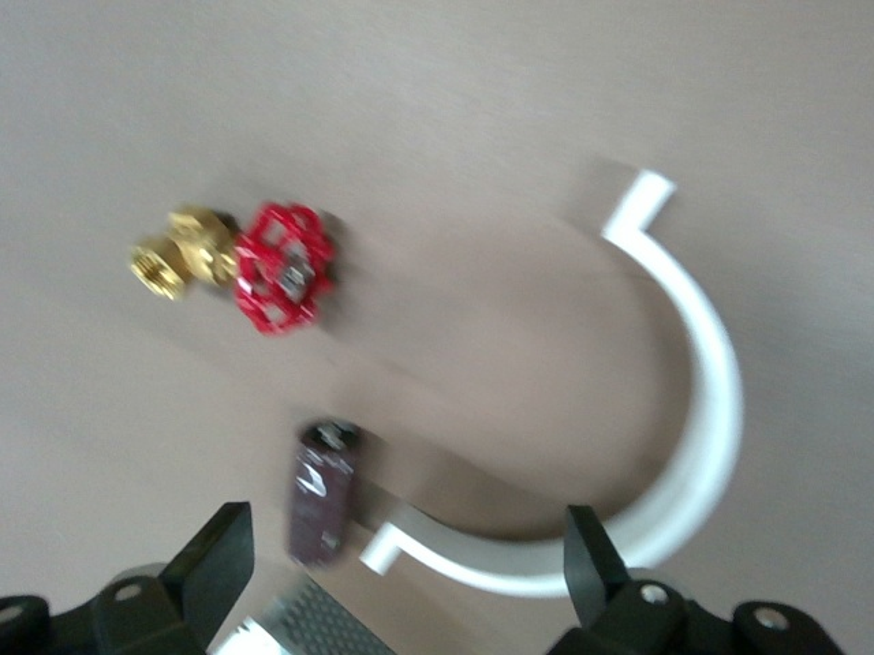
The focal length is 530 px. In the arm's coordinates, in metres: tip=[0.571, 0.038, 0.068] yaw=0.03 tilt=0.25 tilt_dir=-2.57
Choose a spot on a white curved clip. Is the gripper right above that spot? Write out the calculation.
White curved clip: pixel (660, 521)
Going straight down, the gripper lands at: (454, 436)
Offset right in the image ≈ 0.085 m
Offset up in the image ≈ -0.023 m
Image right, in the arm's axes = (cos(yaw), sin(yaw)) = (cos(0.03), sin(0.03)) = (1.000, 0.030)
Image up, in the arm's axes = (-sin(yaw), cos(yaw)) = (-0.030, 1.000)
Move = offset right * image right + offset up * image up = 0.085 * (1.000, 0.030) + (-0.023) * (-0.030, 1.000) = (0.086, -0.020) m
Goal = tip + move = (0.571, 0.038) + (0.086, -0.020) = (0.657, 0.018) m
Length of the move = sqrt(0.086^2 + (-0.020)^2) = 0.088 m
Lined up (within 0.02 m)? 0.088 >= 0.02, so no
